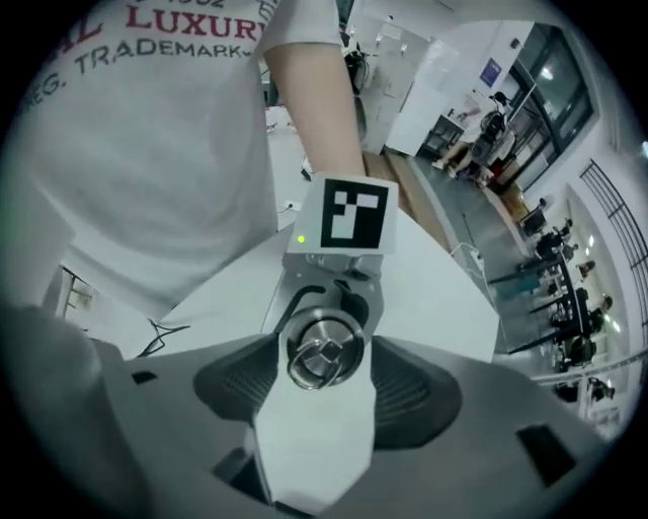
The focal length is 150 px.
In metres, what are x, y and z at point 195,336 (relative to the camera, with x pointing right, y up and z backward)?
(-0.203, -0.118, -0.180)

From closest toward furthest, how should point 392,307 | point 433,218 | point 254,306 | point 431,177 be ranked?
1. point 254,306
2. point 392,307
3. point 433,218
4. point 431,177

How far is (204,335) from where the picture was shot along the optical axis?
0.602 ft

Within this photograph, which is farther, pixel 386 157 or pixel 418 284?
pixel 386 157

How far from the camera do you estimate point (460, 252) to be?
1130mm

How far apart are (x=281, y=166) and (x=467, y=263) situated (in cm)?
212.7

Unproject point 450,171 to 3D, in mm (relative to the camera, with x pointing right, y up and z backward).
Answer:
(2091, 1488, -1943)

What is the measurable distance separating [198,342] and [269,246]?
0.652ft

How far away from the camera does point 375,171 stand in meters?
1.718

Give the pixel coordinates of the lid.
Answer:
[327, 351]

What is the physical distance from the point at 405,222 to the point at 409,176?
1.864 metres

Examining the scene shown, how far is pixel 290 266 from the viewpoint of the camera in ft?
0.464

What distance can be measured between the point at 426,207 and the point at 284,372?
1866mm

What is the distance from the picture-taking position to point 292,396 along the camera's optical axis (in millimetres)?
172

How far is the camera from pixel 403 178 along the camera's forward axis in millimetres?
1630

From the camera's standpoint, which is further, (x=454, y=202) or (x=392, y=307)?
(x=454, y=202)

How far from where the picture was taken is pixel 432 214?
4.634ft

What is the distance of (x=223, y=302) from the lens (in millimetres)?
212
